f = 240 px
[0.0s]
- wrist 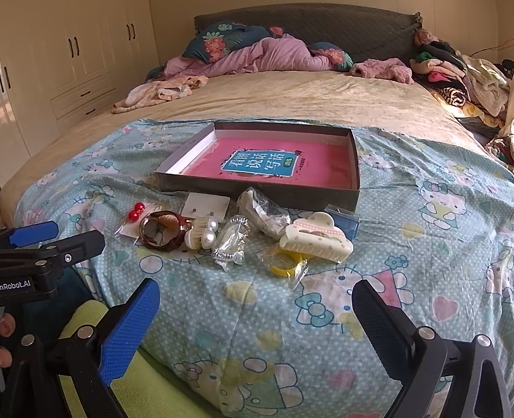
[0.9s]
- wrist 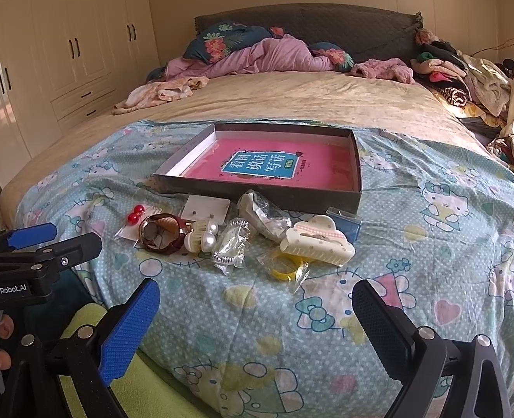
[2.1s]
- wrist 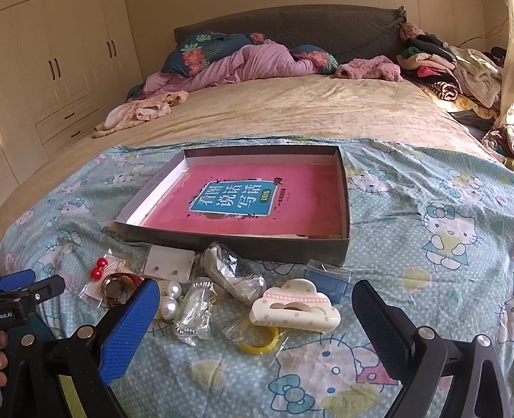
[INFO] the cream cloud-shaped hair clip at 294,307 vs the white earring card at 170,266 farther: the white earring card
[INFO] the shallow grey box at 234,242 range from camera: 9.6 inches
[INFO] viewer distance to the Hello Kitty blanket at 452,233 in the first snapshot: 9.5 inches
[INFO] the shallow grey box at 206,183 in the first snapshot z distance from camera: 12.7 inches
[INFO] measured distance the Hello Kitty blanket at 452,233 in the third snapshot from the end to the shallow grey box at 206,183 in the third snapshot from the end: 13.8 inches
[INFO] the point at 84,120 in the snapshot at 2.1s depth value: 71.9 inches
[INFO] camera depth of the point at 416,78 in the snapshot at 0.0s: 51.5 inches
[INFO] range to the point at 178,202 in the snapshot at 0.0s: 13.4 inches
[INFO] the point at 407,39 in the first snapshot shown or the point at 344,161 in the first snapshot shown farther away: the point at 407,39 in the first snapshot shown
